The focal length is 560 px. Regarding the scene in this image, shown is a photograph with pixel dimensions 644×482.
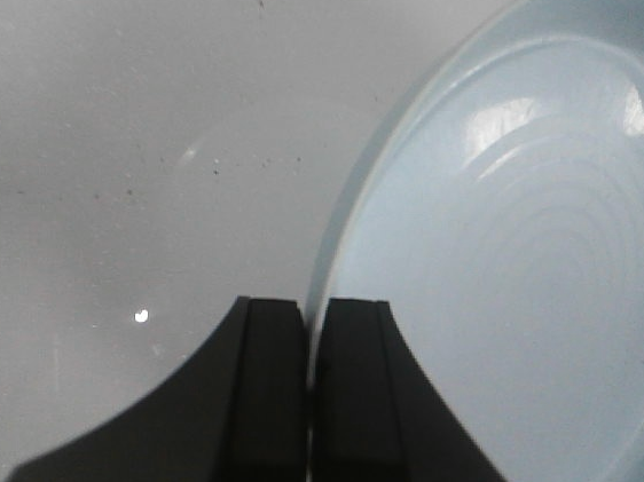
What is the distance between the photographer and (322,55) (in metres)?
0.225

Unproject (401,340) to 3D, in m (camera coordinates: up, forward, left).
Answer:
(-0.018, 0.102, -0.014)

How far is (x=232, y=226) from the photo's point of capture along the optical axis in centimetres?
21.5

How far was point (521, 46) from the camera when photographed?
0.135 m

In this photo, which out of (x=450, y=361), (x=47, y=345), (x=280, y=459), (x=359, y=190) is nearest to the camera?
(x=280, y=459)

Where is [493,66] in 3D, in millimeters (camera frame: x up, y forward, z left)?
(42, 134, -41)

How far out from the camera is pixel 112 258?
7.85 inches

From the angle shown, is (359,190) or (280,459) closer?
(280,459)

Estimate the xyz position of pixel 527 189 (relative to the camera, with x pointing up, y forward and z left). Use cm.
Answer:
(1.3, 14.7, -5.3)

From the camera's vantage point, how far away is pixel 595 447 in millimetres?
186

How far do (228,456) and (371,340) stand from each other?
0.036m

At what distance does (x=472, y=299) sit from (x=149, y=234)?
11.7 cm

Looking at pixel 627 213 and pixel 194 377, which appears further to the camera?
pixel 627 213

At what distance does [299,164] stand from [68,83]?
0.088m

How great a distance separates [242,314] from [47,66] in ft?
0.435

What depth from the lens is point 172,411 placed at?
7.7cm

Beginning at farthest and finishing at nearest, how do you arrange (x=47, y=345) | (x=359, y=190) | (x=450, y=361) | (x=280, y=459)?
(x=47, y=345) > (x=450, y=361) > (x=359, y=190) > (x=280, y=459)

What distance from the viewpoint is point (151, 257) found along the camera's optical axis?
0.205 metres

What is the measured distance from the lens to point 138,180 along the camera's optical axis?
0.200 metres

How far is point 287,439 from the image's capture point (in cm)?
7.7

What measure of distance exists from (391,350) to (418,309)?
0.045 m

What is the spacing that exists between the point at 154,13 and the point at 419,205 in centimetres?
12.8
